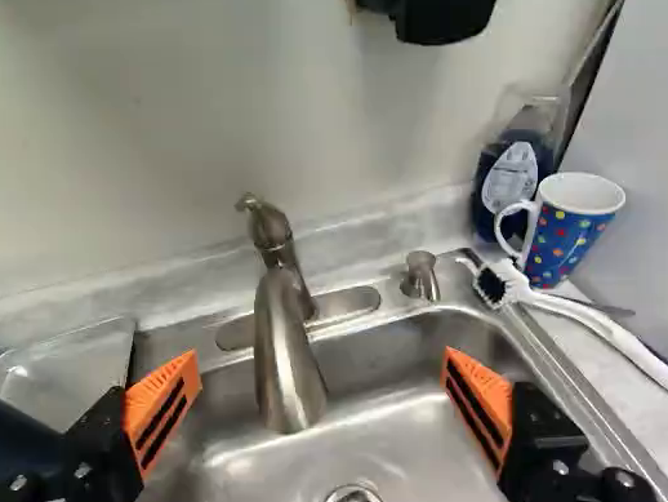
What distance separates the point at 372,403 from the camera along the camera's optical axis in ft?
1.770

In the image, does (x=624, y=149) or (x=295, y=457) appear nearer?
(x=624, y=149)

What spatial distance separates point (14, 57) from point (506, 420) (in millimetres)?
483

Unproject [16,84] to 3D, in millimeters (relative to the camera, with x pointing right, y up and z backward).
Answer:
(-318, 167, -304)

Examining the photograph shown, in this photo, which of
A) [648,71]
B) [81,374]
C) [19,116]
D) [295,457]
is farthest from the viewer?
[295,457]

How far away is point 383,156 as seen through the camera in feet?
1.533

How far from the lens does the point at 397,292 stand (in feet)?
1.612

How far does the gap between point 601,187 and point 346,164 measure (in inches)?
12.81

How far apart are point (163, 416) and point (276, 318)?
101 mm

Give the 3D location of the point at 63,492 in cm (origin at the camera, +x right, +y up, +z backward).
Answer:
(-8.8, -7.8, -8.6)

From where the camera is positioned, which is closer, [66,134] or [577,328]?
[66,134]

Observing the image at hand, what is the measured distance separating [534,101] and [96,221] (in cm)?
62.7

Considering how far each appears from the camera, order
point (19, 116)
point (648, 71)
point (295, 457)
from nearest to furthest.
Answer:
point (19, 116) < point (648, 71) < point (295, 457)

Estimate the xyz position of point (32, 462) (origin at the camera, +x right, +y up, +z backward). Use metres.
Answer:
(-0.291, -0.203, -0.255)

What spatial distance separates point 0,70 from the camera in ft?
0.962

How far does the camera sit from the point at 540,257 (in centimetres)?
43.6

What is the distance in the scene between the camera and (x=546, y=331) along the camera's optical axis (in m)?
0.417

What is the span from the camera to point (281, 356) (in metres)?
0.204

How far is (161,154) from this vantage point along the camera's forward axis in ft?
1.253

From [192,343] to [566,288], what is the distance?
567 mm

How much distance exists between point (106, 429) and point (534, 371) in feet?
1.444

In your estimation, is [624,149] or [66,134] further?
[624,149]

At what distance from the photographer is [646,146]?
36.7cm
